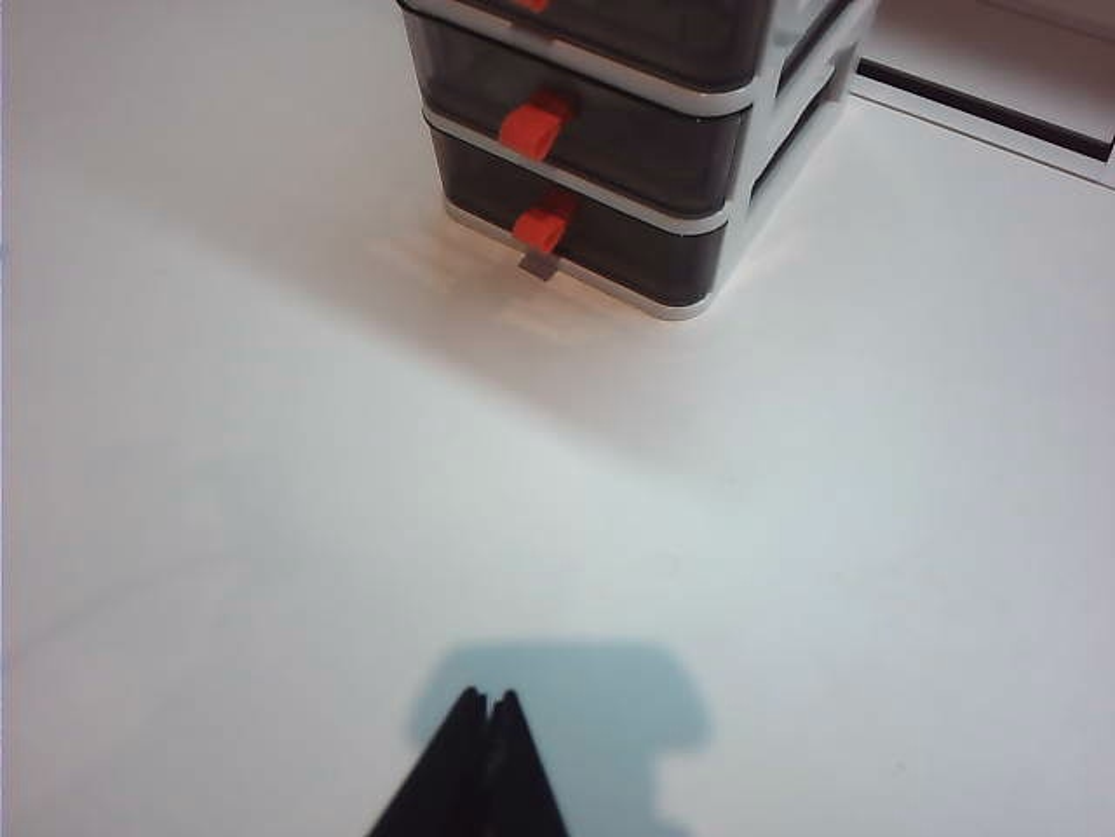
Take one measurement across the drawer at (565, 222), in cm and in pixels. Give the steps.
Real span ≈ 12.3 cm
Opposite edges: (443, 181), (715, 273)
Apparent span = sqrt((715 - 443)^2 + (273 - 181)^2) = 287 px
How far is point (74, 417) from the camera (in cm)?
30.1
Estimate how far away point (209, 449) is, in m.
0.294
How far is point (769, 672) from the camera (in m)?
0.251
